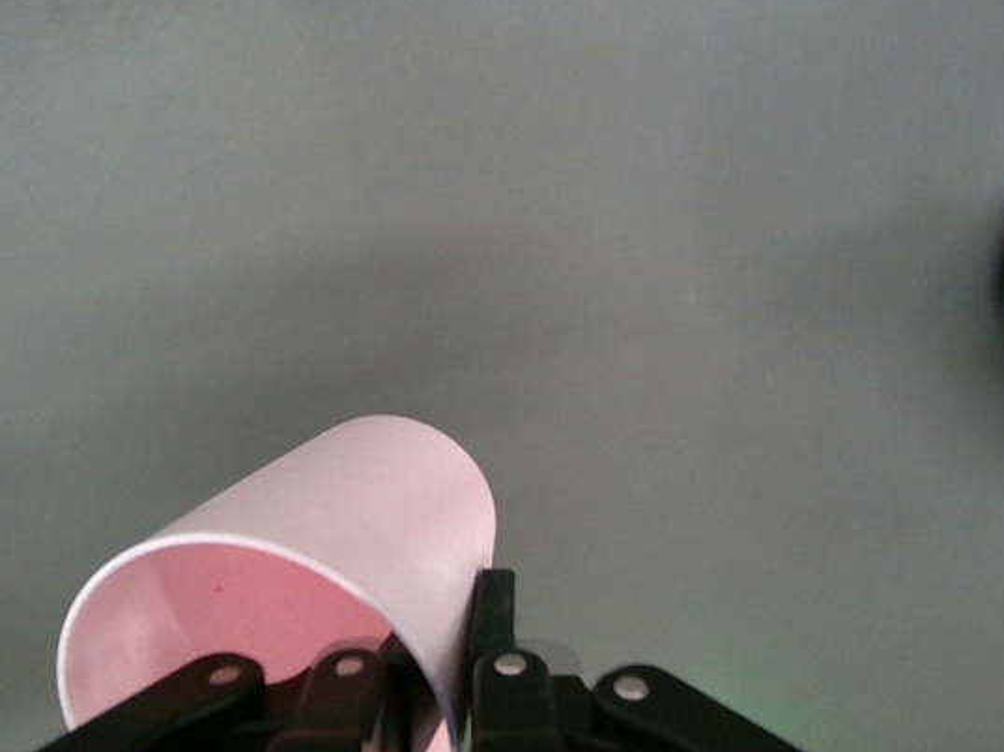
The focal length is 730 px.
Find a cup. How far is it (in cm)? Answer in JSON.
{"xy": [298, 550], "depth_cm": 12.0}
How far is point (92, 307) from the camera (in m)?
0.487
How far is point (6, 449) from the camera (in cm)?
53.3
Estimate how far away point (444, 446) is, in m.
0.182
